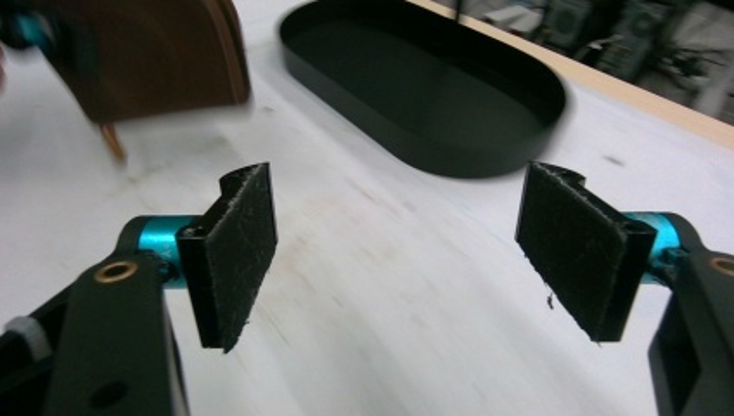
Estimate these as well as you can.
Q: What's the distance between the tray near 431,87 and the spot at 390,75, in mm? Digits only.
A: 43
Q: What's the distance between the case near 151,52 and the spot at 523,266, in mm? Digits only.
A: 234
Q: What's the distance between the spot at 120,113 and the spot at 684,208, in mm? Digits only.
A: 356
